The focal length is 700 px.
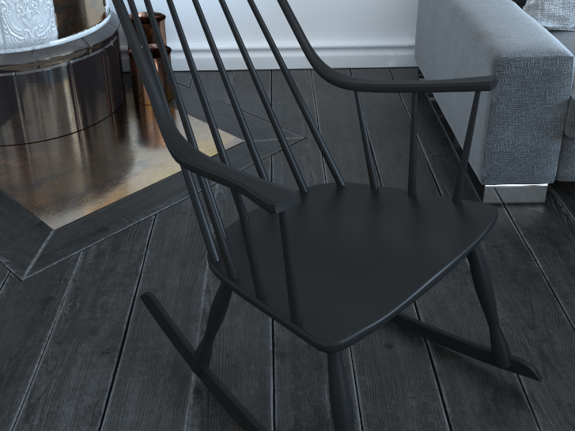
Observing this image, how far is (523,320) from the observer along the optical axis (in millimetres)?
1699

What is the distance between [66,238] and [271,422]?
857 mm

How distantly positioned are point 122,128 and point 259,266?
153 cm

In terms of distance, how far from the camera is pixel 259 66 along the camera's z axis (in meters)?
3.01

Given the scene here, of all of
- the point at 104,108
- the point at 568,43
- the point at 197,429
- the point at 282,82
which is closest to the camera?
the point at 197,429

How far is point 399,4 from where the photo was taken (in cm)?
290

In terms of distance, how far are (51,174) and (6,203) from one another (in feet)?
0.62

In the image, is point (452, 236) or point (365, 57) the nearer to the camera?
point (452, 236)

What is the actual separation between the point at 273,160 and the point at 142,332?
2.82ft

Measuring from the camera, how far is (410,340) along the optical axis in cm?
165

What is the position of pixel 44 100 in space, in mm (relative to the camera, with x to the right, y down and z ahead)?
(-850, -398, 2399)

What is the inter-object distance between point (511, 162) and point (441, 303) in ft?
1.70

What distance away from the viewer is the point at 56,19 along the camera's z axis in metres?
2.31

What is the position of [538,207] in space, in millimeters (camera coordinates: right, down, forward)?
(745, -26, 2096)

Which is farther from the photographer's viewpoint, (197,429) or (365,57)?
(365,57)

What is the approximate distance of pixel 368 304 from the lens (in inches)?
45.6

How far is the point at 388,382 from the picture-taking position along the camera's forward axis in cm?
155

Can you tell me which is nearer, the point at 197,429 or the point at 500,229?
the point at 197,429

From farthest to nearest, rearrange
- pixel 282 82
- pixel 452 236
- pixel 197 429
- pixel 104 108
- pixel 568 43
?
pixel 282 82
pixel 104 108
pixel 568 43
pixel 197 429
pixel 452 236

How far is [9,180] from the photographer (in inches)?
88.3

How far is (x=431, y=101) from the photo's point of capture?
272cm

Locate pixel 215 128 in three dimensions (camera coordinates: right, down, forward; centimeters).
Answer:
(-15, -18, 143)

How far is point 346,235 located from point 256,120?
1.32m
